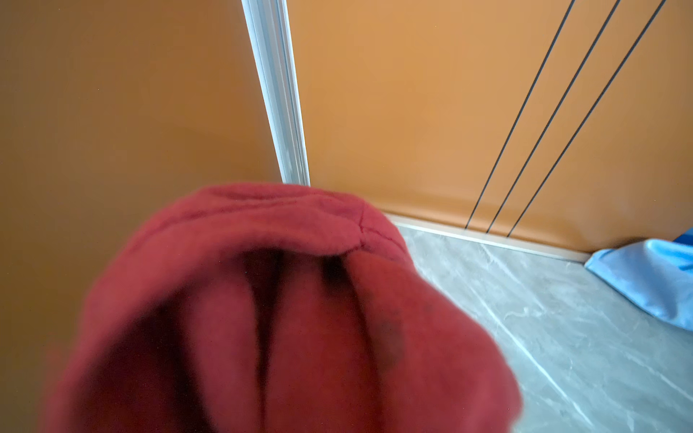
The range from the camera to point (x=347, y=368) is 6 cm.
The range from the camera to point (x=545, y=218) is 41 cm.
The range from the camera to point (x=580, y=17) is 25 cm.
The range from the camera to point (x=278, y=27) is 33 cm.
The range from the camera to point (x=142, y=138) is 22 cm.
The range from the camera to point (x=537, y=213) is 41 cm.
